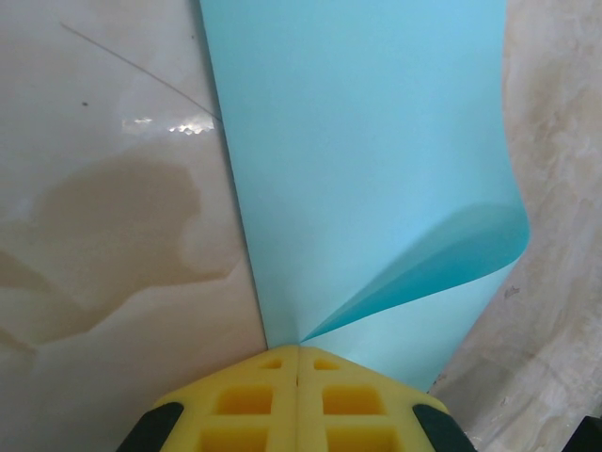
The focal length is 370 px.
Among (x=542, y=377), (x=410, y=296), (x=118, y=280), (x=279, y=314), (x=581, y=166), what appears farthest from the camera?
(x=542, y=377)

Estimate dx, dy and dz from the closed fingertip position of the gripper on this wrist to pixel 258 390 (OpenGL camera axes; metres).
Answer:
(-0.008, 0.003, 0.023)

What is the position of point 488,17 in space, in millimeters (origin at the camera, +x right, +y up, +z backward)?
(54, 59, -103)

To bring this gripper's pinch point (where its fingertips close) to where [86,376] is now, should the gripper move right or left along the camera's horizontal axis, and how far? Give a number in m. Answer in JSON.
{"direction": "left", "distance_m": 0.038}

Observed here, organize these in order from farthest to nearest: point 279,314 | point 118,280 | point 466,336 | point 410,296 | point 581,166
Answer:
point 581,166 → point 466,336 → point 410,296 → point 279,314 → point 118,280

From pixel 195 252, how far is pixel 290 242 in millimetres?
22

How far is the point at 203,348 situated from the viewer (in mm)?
78

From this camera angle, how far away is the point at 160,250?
0.067m

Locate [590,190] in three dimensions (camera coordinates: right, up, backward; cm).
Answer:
(14.8, 1.9, -18.4)

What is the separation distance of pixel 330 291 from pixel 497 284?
0.278 ft

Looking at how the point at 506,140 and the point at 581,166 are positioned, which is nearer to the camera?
the point at 506,140

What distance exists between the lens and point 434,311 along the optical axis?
0.399 ft

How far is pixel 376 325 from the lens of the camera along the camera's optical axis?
10.8 centimetres

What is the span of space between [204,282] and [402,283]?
2.45 inches

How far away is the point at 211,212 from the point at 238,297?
2.0cm

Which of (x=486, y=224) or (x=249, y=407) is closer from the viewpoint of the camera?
(x=249, y=407)

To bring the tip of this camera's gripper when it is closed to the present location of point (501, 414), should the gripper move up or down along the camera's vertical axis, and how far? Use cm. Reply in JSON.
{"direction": "down", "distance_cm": 6.4}

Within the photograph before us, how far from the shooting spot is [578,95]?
0.488 ft

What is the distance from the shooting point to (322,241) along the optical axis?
9.0 cm

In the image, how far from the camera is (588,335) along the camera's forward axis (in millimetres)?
252

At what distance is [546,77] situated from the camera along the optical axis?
13.1 cm

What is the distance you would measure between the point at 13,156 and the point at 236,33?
0.132 feet

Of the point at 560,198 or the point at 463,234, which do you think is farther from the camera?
the point at 560,198

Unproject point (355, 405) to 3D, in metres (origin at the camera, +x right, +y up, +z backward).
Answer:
(0.012, -0.035, -0.072)

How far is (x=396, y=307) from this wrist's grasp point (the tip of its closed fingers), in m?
0.036

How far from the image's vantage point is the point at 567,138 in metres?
0.153

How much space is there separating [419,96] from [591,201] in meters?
0.153
